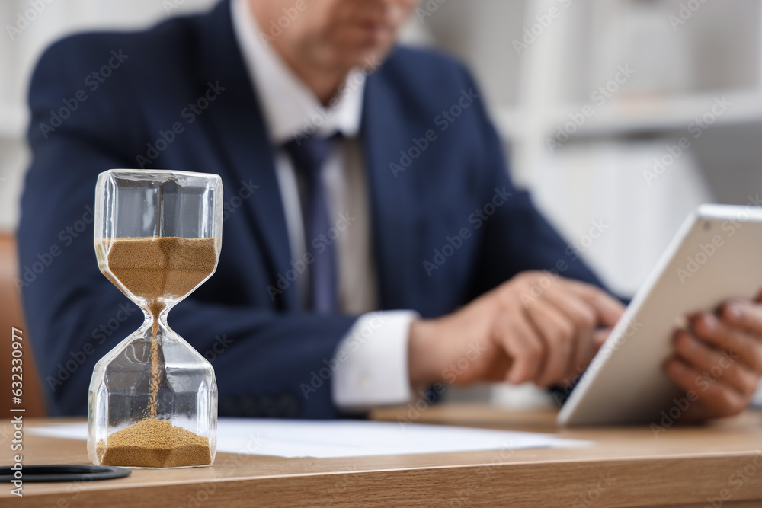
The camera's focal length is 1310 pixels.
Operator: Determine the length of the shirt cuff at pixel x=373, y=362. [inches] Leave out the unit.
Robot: 3.1
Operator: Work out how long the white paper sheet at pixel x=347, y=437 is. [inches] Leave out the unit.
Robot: 12.5
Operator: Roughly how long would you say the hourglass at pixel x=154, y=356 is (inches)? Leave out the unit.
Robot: 5.6
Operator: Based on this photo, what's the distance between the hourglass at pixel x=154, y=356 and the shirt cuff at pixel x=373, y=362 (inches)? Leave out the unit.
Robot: 13.5
